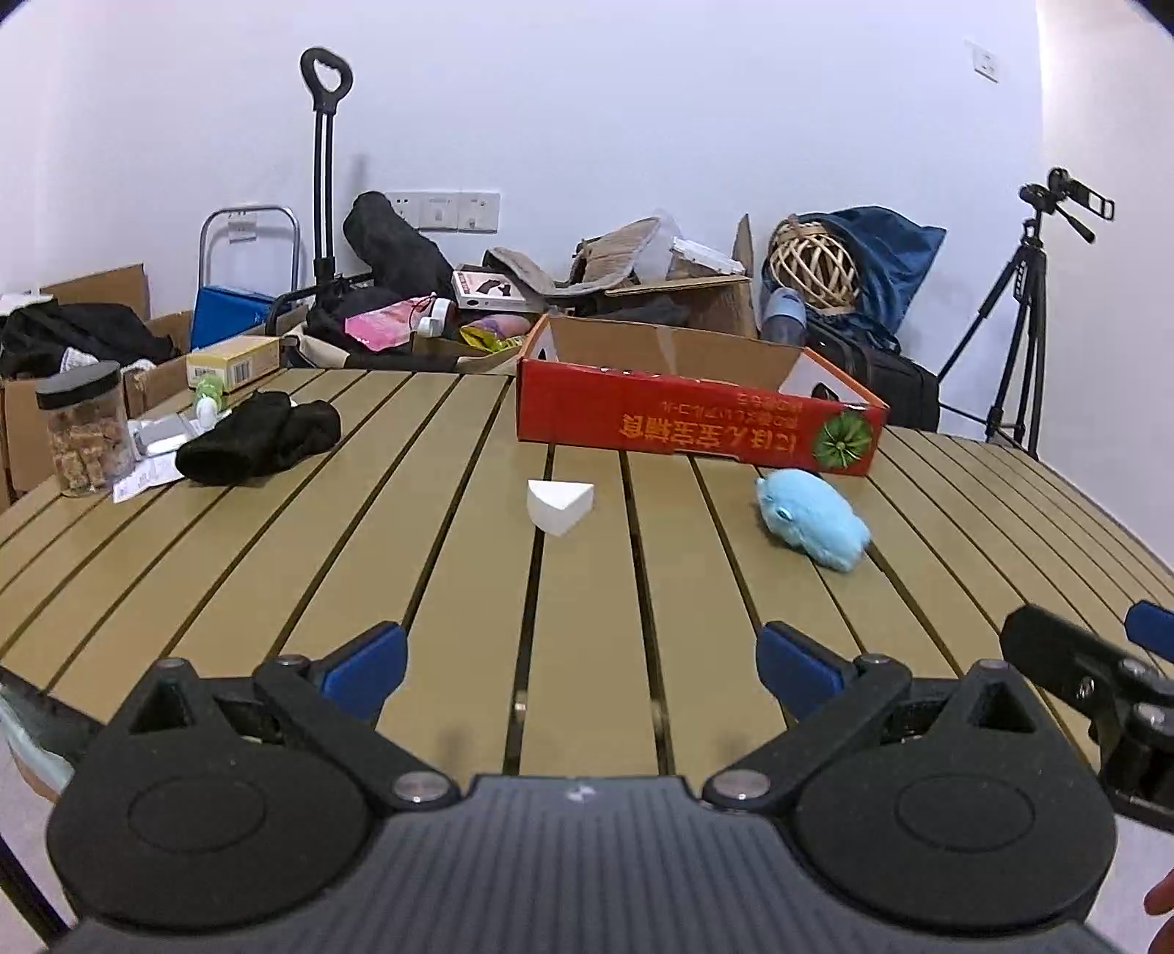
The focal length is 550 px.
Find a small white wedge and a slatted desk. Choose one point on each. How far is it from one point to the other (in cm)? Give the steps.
Small white wedge: pixel (560, 505), depth ≈ 34.4 cm
Slatted desk: pixel (456, 514), depth ≈ 35.4 cm
Offset in the image plane ≈ 6.9 cm
Depth offset = 35.4 − 34.4 = 1.0 cm
Total distance = √(offset in the image plane² + depth offset²) = √(6.9² + 1.0²) = 7.0 cm
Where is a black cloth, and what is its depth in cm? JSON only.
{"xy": [257, 448], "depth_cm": 35.4}
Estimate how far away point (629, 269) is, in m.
0.781
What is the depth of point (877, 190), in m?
1.012
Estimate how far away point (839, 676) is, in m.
0.095
